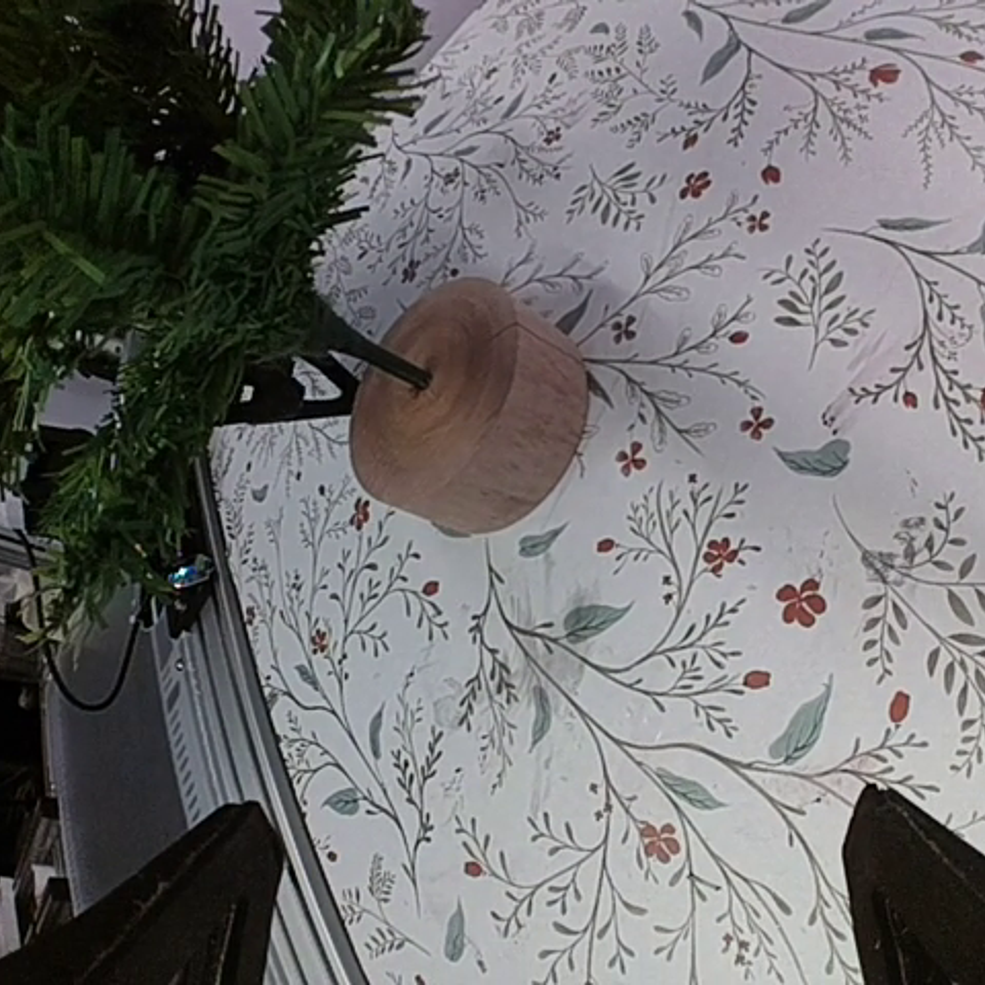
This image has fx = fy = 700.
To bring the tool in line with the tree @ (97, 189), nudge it left.
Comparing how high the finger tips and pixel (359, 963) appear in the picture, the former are higher.
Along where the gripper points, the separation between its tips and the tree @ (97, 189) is 7 centimeters.
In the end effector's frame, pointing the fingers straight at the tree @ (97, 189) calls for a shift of 9 centimeters to the left and 9 centimeters up.
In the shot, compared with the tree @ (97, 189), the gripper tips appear lower.
